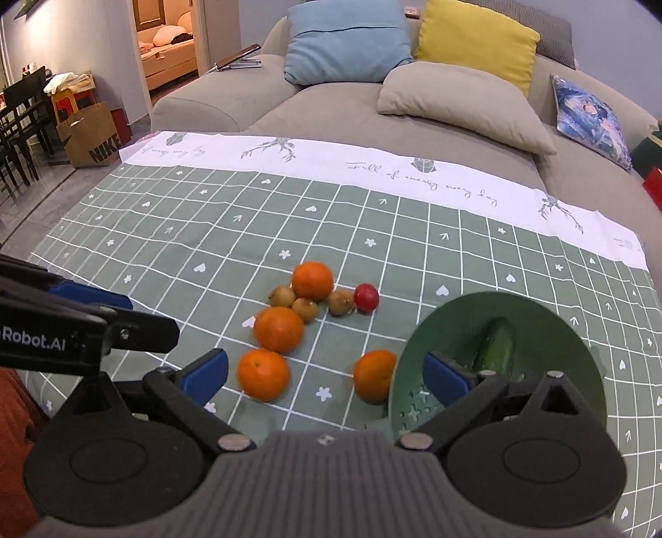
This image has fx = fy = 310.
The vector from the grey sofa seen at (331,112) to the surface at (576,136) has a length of 78.3 centimeters.
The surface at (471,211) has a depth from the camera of 43.8 centimeters.
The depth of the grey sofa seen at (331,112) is 68.1 centimeters.
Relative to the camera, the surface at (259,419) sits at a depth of 24.8 centimeters.
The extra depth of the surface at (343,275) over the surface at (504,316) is 10.7 centimeters.
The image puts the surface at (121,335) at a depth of 10.8 centimeters.
